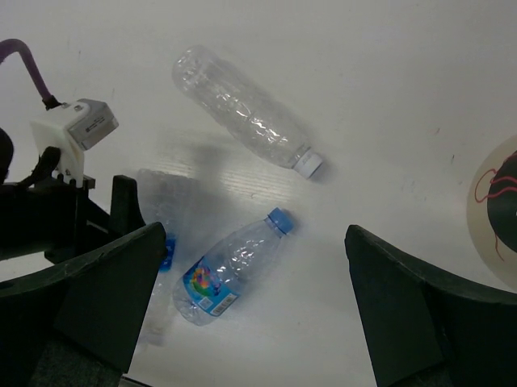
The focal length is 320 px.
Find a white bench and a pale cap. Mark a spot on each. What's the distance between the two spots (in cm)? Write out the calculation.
White bench: at (388, 72), depth ≈ 38.1 cm
Pale cap: at (308, 164), depth ≈ 35.0 cm
Difference across the image ≈ 15.2 cm
Depth difference = 38.1 - 35.0 = 3.1 cm
Distance = √(difference across the image² + depth difference²) = √(15.2² + 3.1²) = 15.5 cm
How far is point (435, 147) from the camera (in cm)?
36.8
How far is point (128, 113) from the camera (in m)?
0.445
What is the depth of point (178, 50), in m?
0.435
